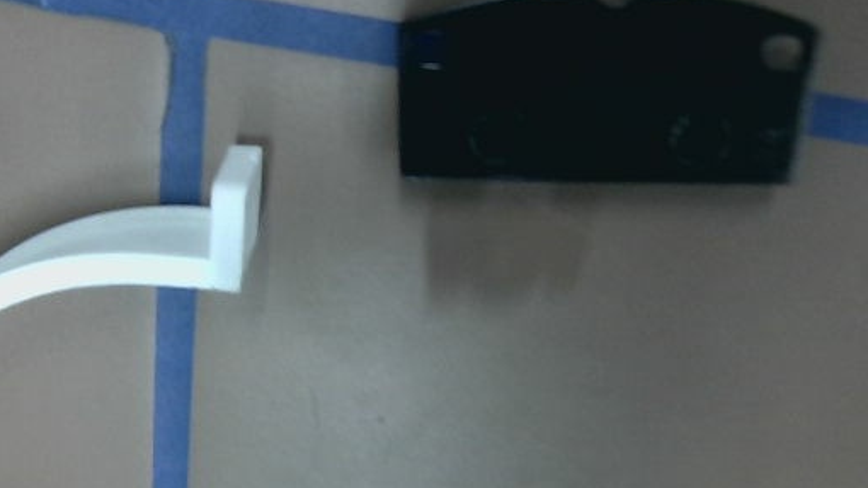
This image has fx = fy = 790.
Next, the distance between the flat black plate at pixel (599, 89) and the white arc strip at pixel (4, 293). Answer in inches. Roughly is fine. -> 5 inches
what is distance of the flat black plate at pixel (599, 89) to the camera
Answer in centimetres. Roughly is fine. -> 17 centimetres
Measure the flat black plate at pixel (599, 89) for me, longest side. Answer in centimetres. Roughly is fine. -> 9 centimetres
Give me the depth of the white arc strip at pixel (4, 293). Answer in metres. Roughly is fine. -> 0.17 metres
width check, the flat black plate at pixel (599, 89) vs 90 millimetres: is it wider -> No
